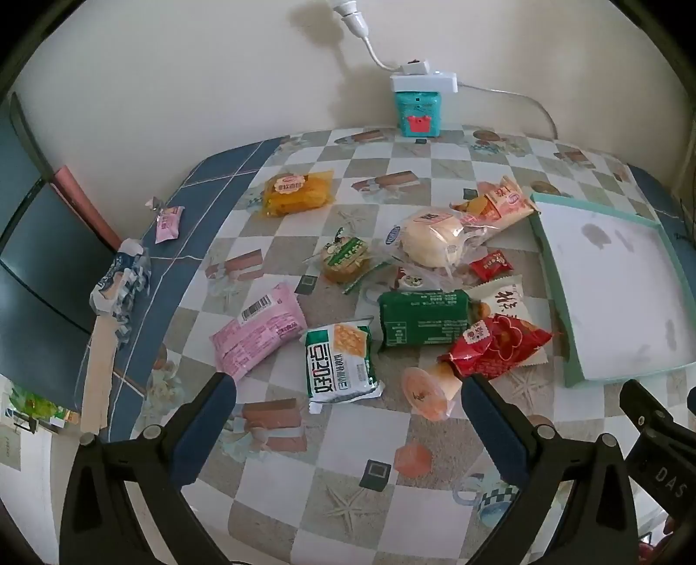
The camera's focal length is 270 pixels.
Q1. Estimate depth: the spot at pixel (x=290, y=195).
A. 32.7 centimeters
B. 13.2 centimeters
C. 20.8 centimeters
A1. A

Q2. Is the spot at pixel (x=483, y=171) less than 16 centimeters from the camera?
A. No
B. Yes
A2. A

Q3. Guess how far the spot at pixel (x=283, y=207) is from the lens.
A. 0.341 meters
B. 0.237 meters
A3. A

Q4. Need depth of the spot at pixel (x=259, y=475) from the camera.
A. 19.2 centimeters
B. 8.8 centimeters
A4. A

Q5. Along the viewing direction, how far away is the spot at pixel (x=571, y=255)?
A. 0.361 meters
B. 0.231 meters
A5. B

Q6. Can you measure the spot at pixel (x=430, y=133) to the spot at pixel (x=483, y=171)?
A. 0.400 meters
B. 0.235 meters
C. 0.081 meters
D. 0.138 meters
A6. D

